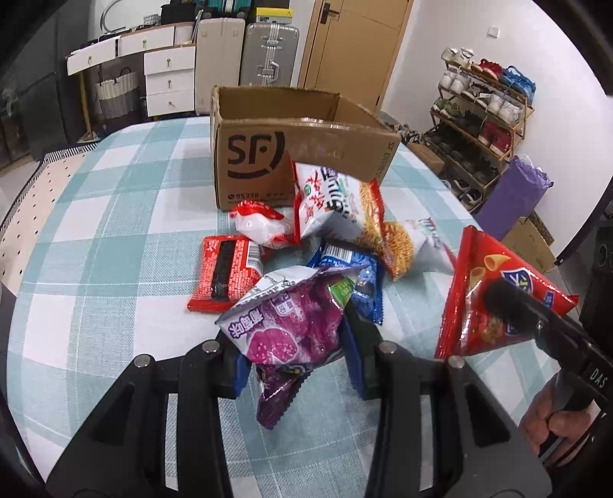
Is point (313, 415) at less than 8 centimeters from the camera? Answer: No
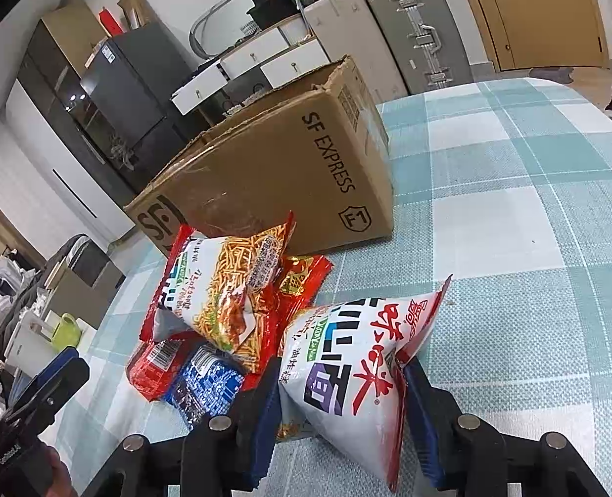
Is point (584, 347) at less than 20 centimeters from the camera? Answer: Yes
